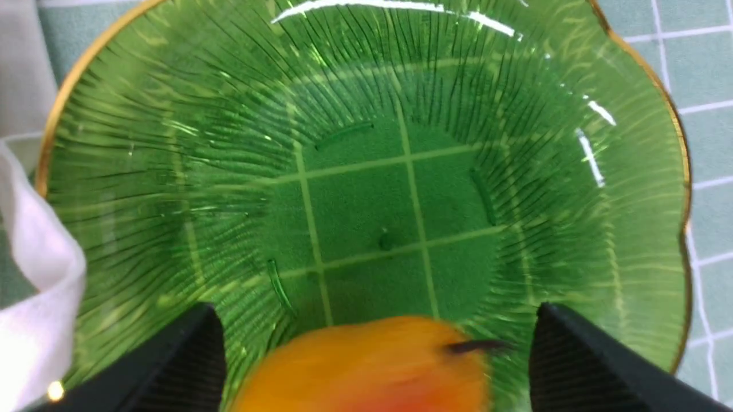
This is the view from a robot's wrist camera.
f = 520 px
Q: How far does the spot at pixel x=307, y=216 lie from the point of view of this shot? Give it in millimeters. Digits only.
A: 212
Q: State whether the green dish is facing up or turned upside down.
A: Facing up
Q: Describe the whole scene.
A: A green, see-through ribbed glass dish with a gold rim sits on a gray-green surface with a white grid pattern. A blurry orange object with a dark stem-like tip is at the bottom of the view, between two dark gripper fingers. Some white fabric lies along the left edge.
